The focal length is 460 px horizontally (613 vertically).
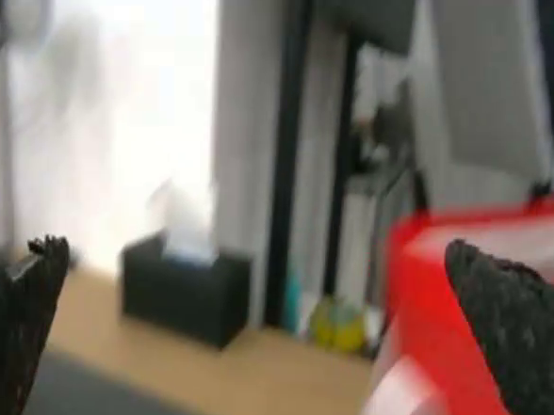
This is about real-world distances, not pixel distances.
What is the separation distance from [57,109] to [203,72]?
1.178ft

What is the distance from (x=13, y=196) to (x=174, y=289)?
54.3 cm

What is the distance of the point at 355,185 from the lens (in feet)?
6.186

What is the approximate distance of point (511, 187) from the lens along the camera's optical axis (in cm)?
272.7

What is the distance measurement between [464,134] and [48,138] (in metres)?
1.475

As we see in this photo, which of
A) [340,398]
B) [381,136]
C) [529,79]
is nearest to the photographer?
[340,398]

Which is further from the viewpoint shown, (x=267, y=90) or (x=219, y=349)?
(x=267, y=90)

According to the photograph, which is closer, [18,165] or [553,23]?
[18,165]

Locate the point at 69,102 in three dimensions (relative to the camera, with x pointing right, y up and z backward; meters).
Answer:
(-0.431, 0.164, -0.928)

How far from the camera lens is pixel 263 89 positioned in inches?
38.44

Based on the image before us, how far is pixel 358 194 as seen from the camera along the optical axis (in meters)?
1.876

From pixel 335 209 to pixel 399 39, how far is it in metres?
0.399

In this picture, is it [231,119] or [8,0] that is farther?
[231,119]

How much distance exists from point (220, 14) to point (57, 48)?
37.0 cm

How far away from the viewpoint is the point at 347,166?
1.448m

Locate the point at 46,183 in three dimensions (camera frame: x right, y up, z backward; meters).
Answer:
(-0.510, 0.040, -0.977)

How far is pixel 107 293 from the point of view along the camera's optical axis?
85.6 centimetres

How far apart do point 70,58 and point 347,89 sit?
758 millimetres

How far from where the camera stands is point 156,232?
2.912 feet

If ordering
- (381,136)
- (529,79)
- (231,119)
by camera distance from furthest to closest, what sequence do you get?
(381,136)
(529,79)
(231,119)

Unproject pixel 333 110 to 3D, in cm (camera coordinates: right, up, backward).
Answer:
(15.3, 20.4, -137.0)

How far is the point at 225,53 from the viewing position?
0.833m

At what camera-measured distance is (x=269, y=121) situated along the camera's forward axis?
1023 mm
